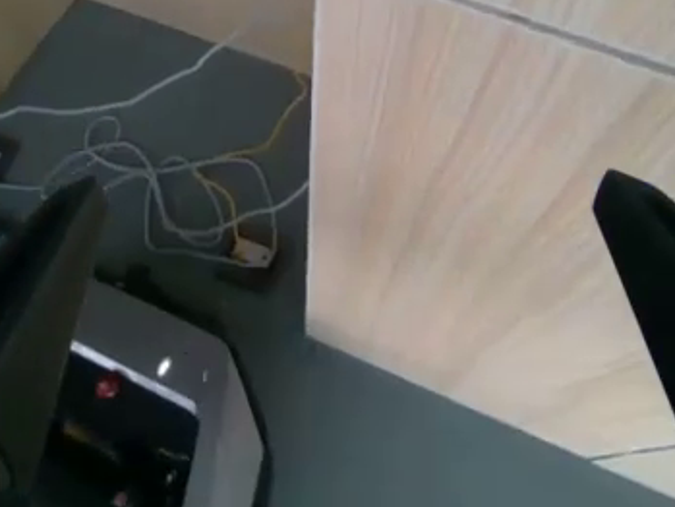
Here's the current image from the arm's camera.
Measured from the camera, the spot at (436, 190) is 486 millimeters away.
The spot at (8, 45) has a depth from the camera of 1172 millimeters.
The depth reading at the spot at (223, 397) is 893 millimeters.
